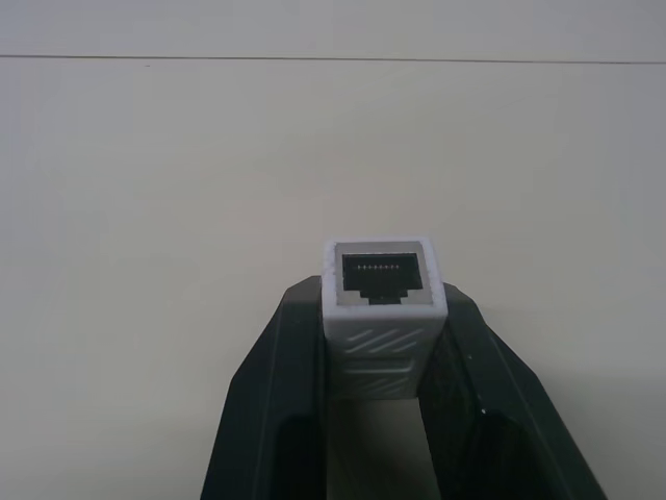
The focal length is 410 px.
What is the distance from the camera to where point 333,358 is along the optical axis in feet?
0.250

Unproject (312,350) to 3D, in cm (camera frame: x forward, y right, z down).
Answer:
(6.4, -0.3, 1.5)

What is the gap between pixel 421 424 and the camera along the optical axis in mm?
85

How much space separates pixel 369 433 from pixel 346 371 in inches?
0.66

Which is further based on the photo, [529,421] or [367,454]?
[367,454]

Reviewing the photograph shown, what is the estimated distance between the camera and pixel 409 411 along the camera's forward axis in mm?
87

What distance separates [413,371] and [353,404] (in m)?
0.017

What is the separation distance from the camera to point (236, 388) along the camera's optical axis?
61 mm

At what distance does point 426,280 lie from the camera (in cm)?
7.2

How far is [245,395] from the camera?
6.0 cm

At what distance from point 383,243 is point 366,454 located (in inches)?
1.70

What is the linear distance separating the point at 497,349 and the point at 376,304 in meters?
0.021

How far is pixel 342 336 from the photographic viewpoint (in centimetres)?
7.1

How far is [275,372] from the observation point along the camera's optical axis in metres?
0.061

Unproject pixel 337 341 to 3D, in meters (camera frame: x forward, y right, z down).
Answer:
(0.072, 0.001, 0.016)

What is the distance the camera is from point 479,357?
64 millimetres

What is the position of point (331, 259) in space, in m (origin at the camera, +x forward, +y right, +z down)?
(0.074, 0.000, 0.001)
